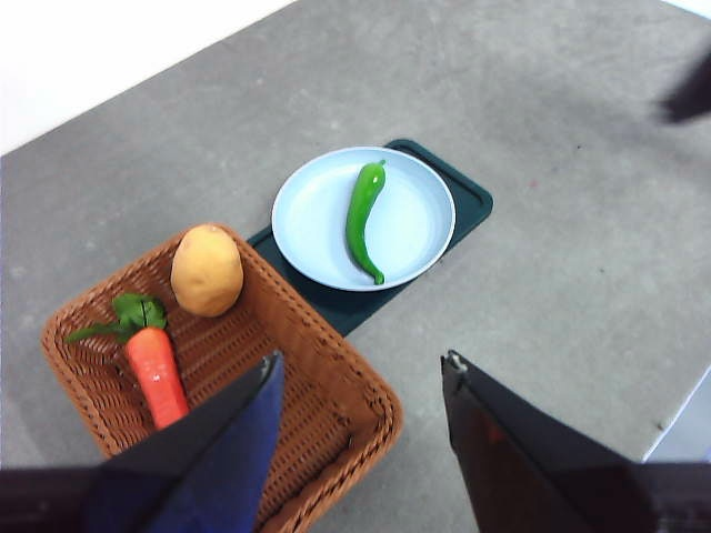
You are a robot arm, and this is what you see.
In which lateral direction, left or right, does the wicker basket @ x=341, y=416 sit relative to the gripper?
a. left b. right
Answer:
a. left
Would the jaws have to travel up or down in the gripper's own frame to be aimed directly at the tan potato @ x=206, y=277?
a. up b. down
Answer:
b. down
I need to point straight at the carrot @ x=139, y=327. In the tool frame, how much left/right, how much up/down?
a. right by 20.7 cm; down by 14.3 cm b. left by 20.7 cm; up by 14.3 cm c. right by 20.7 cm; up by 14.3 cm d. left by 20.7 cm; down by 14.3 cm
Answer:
d. left by 20.7 cm; down by 14.3 cm
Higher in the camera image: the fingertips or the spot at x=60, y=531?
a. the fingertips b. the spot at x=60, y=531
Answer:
a. the fingertips
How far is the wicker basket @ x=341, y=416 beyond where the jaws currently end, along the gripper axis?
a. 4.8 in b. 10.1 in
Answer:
b. 10.1 in
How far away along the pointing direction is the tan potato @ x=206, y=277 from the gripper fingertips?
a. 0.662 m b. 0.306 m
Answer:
b. 0.306 m
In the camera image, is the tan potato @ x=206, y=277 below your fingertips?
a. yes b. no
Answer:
b. no
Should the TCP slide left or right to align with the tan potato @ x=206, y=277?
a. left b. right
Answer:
a. left
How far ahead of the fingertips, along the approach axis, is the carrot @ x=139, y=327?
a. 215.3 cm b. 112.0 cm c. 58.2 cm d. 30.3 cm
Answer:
d. 30.3 cm
